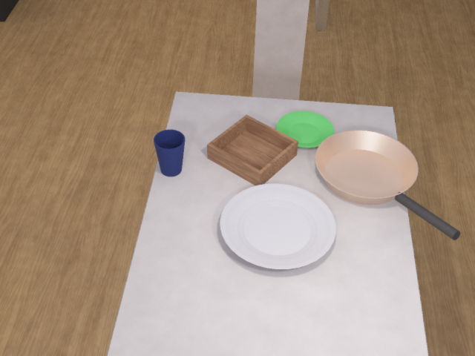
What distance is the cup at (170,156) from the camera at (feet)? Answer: 4.9 feet
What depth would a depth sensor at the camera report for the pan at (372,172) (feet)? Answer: 5.2 feet
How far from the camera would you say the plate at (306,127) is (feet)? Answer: 5.5 feet
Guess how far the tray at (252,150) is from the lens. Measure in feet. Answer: 5.3 feet
